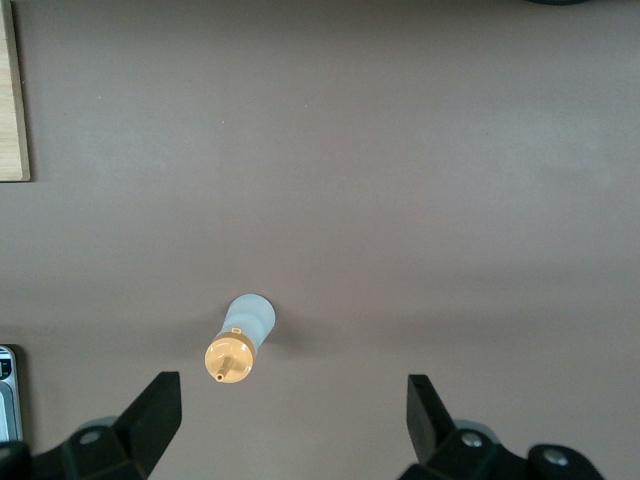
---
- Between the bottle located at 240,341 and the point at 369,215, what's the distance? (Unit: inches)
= 10.1
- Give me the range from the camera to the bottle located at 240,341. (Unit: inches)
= 16.6
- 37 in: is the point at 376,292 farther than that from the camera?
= no
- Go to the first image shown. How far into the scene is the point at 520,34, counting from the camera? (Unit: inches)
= 21.0
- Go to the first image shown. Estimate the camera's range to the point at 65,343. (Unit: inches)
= 22.9
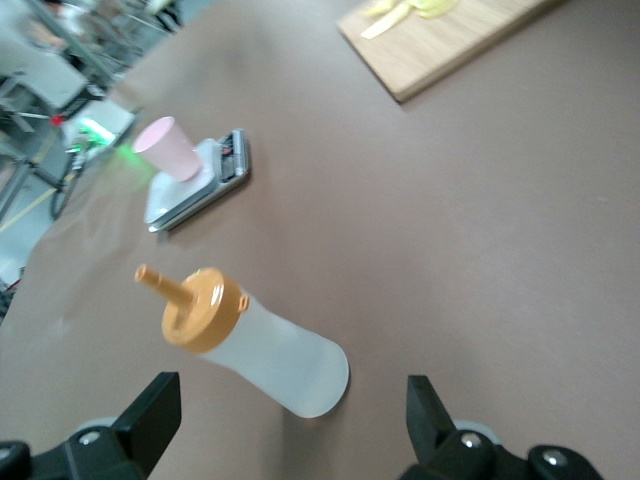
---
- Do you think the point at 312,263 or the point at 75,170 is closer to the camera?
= point at 312,263
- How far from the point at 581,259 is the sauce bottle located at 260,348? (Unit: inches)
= 9.7
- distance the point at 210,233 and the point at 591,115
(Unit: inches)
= 19.2
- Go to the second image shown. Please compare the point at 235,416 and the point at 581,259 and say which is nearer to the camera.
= point at 581,259
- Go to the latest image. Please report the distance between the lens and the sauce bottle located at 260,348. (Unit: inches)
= 10.2
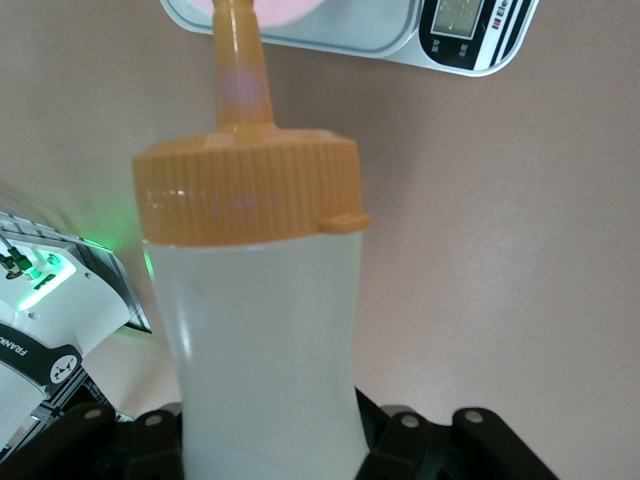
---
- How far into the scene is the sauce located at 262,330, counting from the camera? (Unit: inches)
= 3.2
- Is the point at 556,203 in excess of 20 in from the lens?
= no
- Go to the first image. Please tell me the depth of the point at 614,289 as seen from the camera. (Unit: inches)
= 22.7
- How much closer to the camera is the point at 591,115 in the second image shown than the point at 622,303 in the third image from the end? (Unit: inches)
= 8.8
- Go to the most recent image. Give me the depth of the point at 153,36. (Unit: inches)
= 10.9
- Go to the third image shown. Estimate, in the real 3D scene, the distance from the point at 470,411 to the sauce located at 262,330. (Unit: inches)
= 2.5
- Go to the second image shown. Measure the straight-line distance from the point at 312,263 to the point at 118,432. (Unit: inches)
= 12.9
